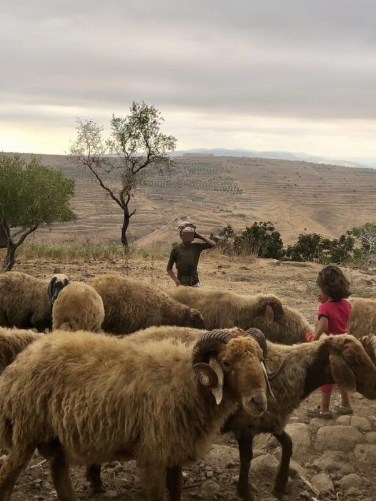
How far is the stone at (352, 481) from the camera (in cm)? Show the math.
Edge pixels: (338, 483), (362, 480)
True size ≈ 23.9 cm
Size in the image = √((362 - 338)² + (483 - 480)²) = 24 px
Focal length ≈ 520 px
Depth = focal length · true size / size in the image = 520 · 23.9 / 24 = 517.8 cm
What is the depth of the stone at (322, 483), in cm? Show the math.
Edge pixels: (311, 482), (333, 482)
True size ≈ 21.6 cm
Size in the image = 333 - 311 = 22 px
Depth = focal length · true size / size in the image = 520 · 21.6 / 22 = 510.5 cm
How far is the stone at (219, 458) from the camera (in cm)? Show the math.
Edge pixels: (204, 457), (238, 457)
True size ≈ 36.4 cm
Size in the image = 238 - 204 = 34 px
Depth = focal length · true size / size in the image = 520 · 36.4 / 34 = 556.7 cm
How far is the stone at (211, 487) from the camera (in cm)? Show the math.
Edge pixels: (200, 488), (220, 488)
True size ≈ 18.8 cm
Size in the image = 220 - 200 = 20 px
Depth = focal length · true size / size in the image = 520 · 18.8 / 20 = 488.8 cm
